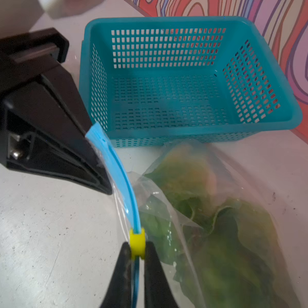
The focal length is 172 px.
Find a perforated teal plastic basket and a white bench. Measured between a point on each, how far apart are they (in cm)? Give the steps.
Perforated teal plastic basket: pixel (164, 133), depth ~ 26.8 cm
White bench: pixel (5, 240), depth ~ 28.7 cm
Offset in the image plane ~ 30.8 cm
Depth offset = 28.7 - 26.8 = 1.9 cm
Distance = sqrt(offset in the image plane**2 + depth offset**2) = sqrt(30.8**2 + 1.9**2) = 30.9 cm
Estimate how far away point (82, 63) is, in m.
0.301
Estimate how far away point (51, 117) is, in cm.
10.1
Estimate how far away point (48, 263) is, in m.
0.277
